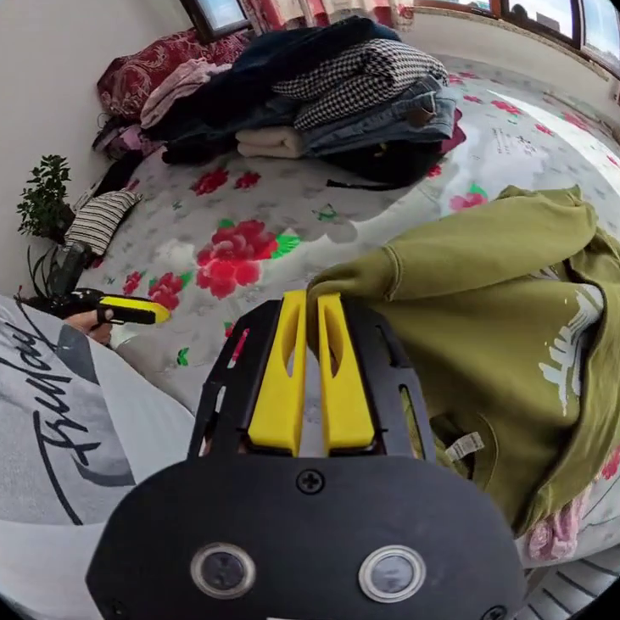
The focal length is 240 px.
measured depth of pixel <351, 452>: 6.0 cm
measured depth of pixel <464, 110>: 51.1 cm
measured depth of pixel <248, 420>: 6.4 cm
measured depth of pixel <258, 118>: 44.0 cm
measured depth of pixel <321, 117>: 35.2 cm
